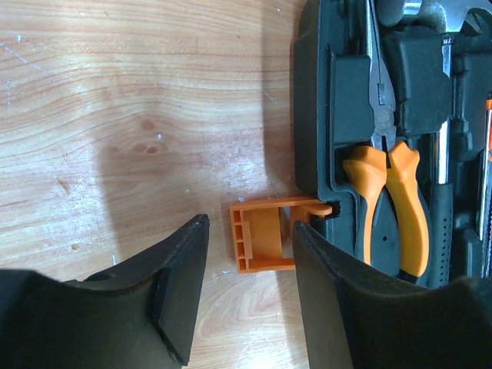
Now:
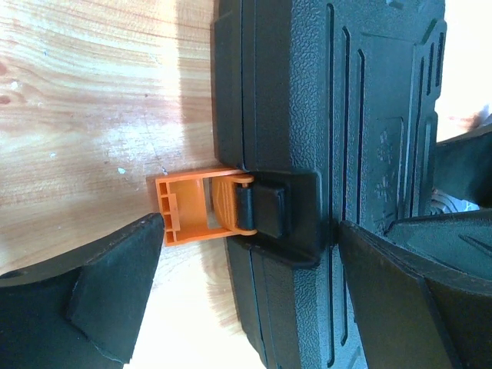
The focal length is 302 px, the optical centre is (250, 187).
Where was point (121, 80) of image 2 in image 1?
[239, 118]
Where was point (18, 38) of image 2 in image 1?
[160, 98]
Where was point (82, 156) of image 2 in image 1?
[209, 189]
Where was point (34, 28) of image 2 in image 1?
[172, 87]
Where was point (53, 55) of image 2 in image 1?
[185, 107]
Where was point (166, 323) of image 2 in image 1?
[282, 337]
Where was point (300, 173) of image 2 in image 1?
moved
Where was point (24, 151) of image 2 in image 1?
[167, 190]
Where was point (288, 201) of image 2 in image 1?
moved
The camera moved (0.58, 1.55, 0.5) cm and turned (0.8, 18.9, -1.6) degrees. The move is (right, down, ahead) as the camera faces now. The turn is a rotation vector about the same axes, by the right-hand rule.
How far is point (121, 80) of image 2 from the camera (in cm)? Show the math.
Same point in image 1: (239, 118)
Lens distortion: small
With the camera's turn undone = (239, 118) rotated by (-0.8, -18.9, 1.6) degrees = (136, 116)
Parallax in y = 116 - 80 = 36 px
Pixels from centre = 116 - 187 = -71 px
Depth = (focal length * move down - pixels from centre * move ahead) / parallax = (302 * 1.55 - (-71) * 0.5) / 36 = (468.1 - (-35.5)) / 36 = 503.6 / 36 = 14.0 cm
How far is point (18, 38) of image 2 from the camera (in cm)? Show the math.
Same point in image 1: (160, 98)
Lens distortion: small
With the camera's turn undone = (160, 98) rotated by (-0.8, -18.9, 1.6) degrees = (39, 83)
Parallax in y = 83 - 38 = 45 px
Pixels from centre = 83 - 187 = -104 px
Depth = (focal length * move down - pixels from centre * move ahead) / parallax = (302 * 1.55 - (-104) * 0.5) / 45 = (468.1 - (-52)) / 45 = 520.1 / 45 = 11.6 cm
